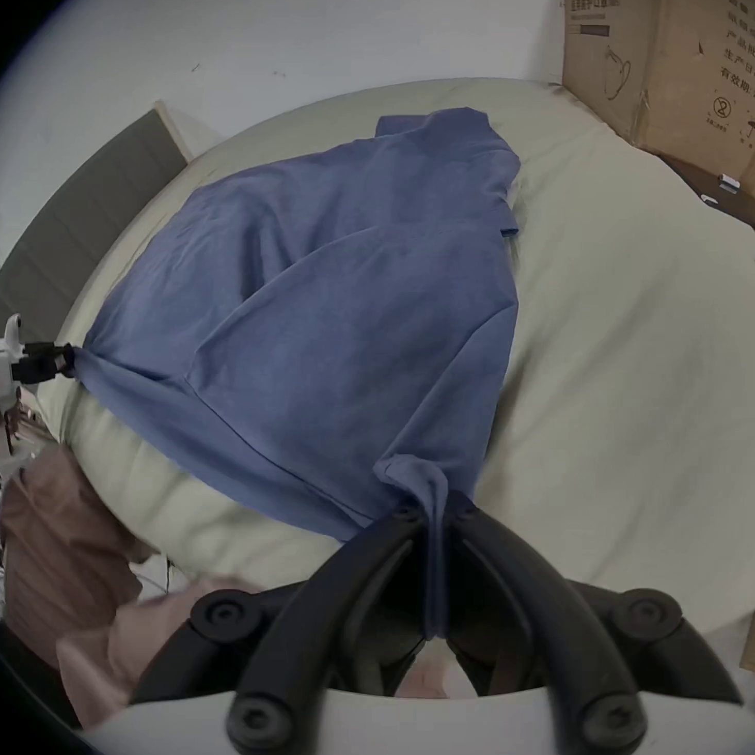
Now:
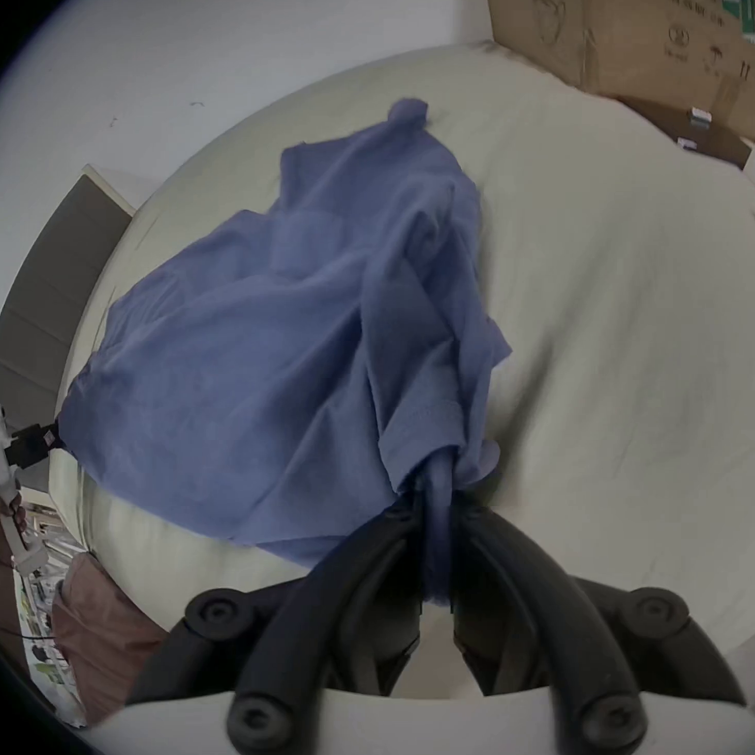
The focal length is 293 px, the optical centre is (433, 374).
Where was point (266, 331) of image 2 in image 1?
[340, 249]
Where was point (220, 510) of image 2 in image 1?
[247, 385]
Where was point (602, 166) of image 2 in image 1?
[632, 197]
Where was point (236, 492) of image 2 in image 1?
[273, 368]
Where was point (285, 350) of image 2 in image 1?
[355, 264]
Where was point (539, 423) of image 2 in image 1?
[558, 351]
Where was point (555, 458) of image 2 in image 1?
[569, 380]
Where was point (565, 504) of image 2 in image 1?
[574, 419]
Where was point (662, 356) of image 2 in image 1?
[659, 330]
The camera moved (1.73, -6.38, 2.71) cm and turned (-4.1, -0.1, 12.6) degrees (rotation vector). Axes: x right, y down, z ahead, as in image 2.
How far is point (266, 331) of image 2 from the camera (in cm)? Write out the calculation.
Match in image 1: (340, 249)
Lens distortion: too large to triangulate
Depth by eye ≈ 16.9 cm
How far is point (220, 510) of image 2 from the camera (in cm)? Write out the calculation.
Match in image 1: (247, 385)
Lens distortion: too large to triangulate
Depth by eye ≈ 13.9 cm
